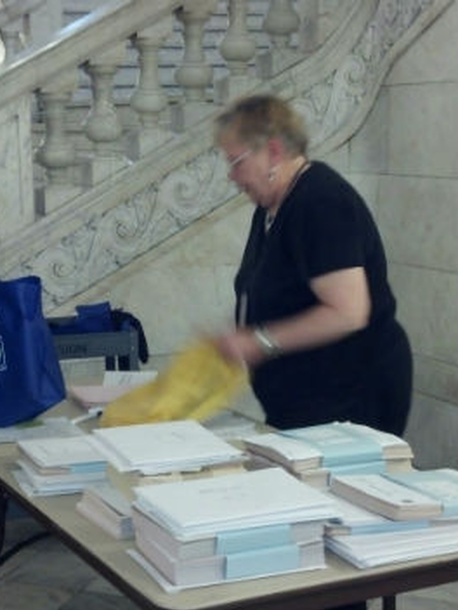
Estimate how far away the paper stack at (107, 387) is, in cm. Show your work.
Endpoints: (78, 403), (156, 370)
Physical span ≈ 27.0 cm
Span in the image = sqrt((156 - 78)^2 + (403 - 370)^2) = 85 px
Focal length ≈ 1110 px
Distance from the camera = focal length * physical span / span in the image = 1110 * 27.0 / 85 = 352.6 cm
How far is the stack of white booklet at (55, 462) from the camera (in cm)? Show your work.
Endpoints: (15, 471), (108, 463)
Physical span ≈ 21.7 cm
Span in the image = sqrt((108 - 15)^2 + (471 - 463)^2) = 93 px
Distance from the camera = focal length * physical span / span in the image = 1110 * 21.7 / 93 = 259.0 cm
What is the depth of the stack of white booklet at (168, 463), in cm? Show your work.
Endpoints: (112, 483), (240, 449)
Physical span ≈ 28.8 cm
Span in the image = sqrt((240 - 112)^2 + (483 - 449)^2) = 132 px
Distance from the camera = focal length * physical span / span in the image = 1110 * 28.8 / 132 = 242.2 cm
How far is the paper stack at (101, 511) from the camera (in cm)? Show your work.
Endpoints: (80, 498), (133, 534)
Physical span ≈ 13.6 cm
Span in the image = sqrt((133 - 80)^2 + (534 - 498)^2) = 64 px
Distance from the camera = focal length * physical span / span in the image = 1110 * 13.6 / 64 = 235.9 cm
